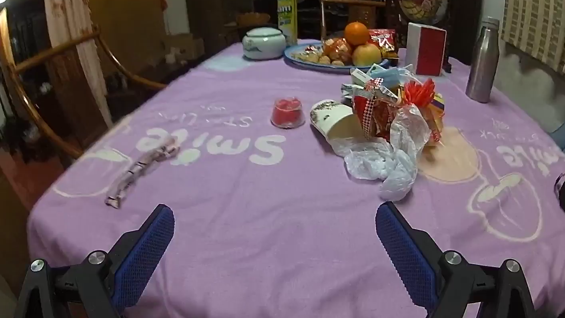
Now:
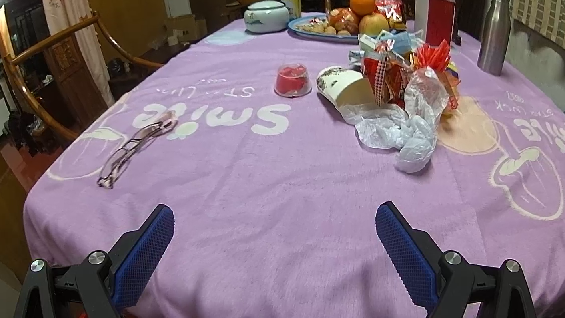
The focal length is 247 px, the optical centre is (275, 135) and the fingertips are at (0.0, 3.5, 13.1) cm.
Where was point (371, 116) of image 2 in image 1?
[359, 149]
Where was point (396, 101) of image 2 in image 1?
[383, 134]
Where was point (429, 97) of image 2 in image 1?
[413, 132]
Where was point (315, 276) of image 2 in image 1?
[305, 290]
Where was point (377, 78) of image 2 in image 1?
[365, 114]
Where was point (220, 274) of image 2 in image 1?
[223, 288]
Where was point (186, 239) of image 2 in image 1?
[191, 258]
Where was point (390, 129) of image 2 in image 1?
[376, 162]
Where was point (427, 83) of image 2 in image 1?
[411, 119]
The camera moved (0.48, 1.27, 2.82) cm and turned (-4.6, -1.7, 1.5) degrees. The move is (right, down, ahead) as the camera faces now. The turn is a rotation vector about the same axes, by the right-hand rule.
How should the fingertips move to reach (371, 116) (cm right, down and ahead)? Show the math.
Match in image 1: (359, 149)
Lens distortion: too large to triangulate
Depth by eye ≈ 27.7 cm
Right of the camera ≈ 11.3 cm
Down from the camera ≈ -2.3 cm
From the fingertips = (right, down, depth) - fingertips = (11.3, -2.3, 27.7) - (0.0, 3.5, 13.1) = (11.3, -5.8, 14.6) cm
Between the fingers? no
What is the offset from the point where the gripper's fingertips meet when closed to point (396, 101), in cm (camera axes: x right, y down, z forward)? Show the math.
Match in image 1: (383, 134)
Lens distortion: too large to triangulate
Depth by eye ≈ 27.3 cm
Right of the camera ≈ 14.7 cm
Down from the camera ≈ -4.2 cm
From the fingertips = (right, down, depth) - fingertips = (14.7, -4.2, 27.3) - (0.0, 3.5, 13.1) = (14.7, -7.7, 14.2) cm
Between the fingers? no
